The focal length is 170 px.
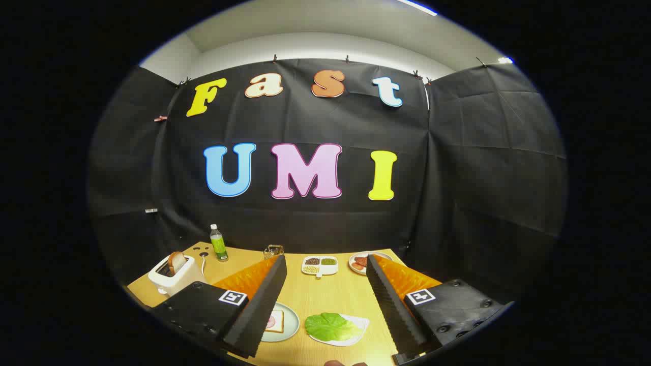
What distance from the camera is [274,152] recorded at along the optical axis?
0.798m

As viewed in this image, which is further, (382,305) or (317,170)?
(317,170)

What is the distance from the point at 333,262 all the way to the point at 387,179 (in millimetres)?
566

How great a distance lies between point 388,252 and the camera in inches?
30.77

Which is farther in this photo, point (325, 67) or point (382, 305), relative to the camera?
point (325, 67)

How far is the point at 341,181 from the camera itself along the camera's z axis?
2.785ft

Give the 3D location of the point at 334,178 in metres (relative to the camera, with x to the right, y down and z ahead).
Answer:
(0.025, -0.065, 0.841)

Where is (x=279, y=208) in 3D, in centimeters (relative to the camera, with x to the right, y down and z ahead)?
(-26.1, 10.8, 83.1)

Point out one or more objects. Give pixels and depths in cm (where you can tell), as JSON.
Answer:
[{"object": "green bottle", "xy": [218, 243], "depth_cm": 61.6}, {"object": "pale round plate", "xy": [290, 321]}, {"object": "white divided dish", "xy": [319, 265], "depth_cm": 65.9}, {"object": "upright bread slice", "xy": [177, 262]}, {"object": "small glass", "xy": [273, 250]}, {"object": "white tray", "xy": [360, 325]}]

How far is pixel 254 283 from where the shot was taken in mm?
87

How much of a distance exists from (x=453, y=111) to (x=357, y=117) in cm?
63.1

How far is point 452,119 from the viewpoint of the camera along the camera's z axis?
71.3cm

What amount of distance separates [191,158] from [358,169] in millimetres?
1017

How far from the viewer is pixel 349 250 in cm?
88.8

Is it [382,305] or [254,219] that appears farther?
[254,219]

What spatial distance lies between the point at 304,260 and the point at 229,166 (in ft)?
2.234

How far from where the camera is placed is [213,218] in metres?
0.799

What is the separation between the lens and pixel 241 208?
0.811 m
